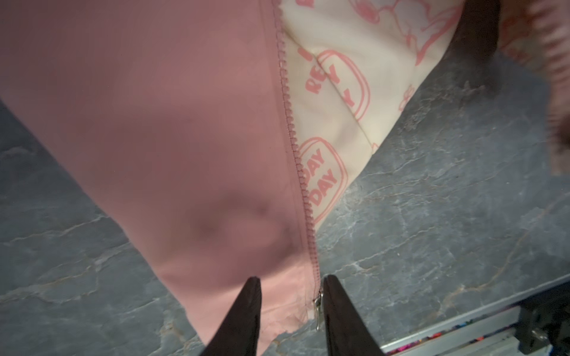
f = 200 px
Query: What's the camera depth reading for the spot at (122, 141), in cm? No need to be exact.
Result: 9 cm
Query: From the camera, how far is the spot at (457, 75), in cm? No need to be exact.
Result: 13 cm
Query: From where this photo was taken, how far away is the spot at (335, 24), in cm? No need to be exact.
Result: 9 cm
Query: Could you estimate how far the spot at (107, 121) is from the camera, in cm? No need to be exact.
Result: 9 cm
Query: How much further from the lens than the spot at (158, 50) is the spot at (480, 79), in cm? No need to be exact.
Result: 5 cm
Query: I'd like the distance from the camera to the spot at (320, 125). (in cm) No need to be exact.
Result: 10 cm
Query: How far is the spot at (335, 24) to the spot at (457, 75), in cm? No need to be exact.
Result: 10 cm
